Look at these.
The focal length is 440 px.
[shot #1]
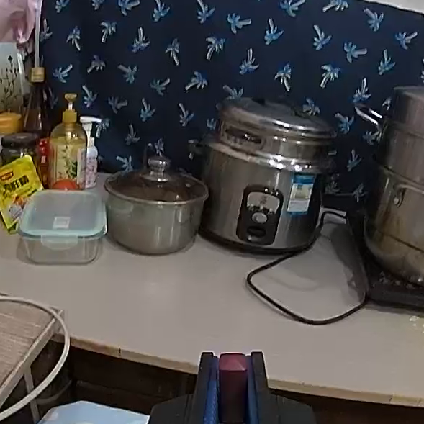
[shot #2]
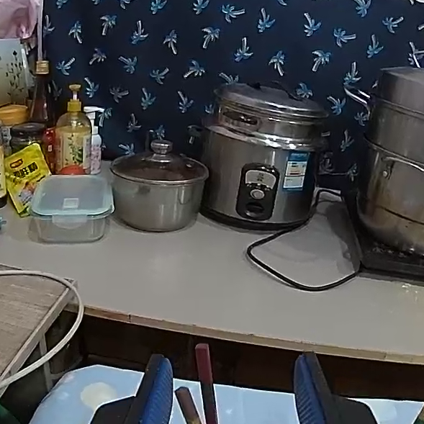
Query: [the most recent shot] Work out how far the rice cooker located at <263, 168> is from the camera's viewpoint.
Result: Its depth is about 32 inches.
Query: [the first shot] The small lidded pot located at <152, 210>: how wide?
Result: About 7 inches across.
